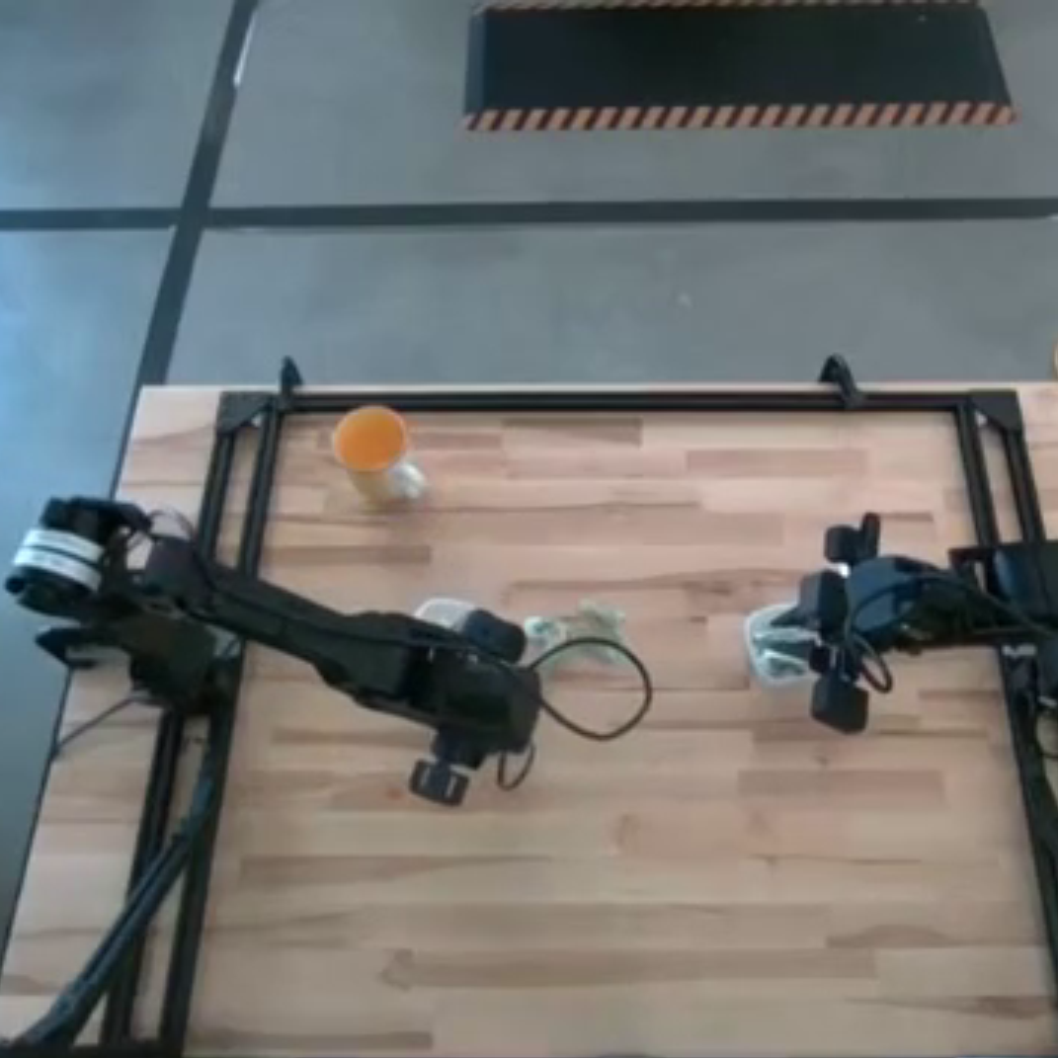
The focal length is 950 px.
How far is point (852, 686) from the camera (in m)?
0.838
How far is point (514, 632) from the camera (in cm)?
93.9
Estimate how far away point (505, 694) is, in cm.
78.7
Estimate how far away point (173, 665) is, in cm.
88.5
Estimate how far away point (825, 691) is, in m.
0.828
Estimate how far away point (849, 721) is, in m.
0.830
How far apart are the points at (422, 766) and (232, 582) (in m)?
0.302
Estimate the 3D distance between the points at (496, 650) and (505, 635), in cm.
1.7
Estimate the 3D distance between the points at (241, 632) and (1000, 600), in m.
0.593
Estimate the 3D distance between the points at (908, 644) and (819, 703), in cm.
9.2
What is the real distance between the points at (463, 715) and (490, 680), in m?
0.046
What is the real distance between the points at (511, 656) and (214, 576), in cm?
32.5
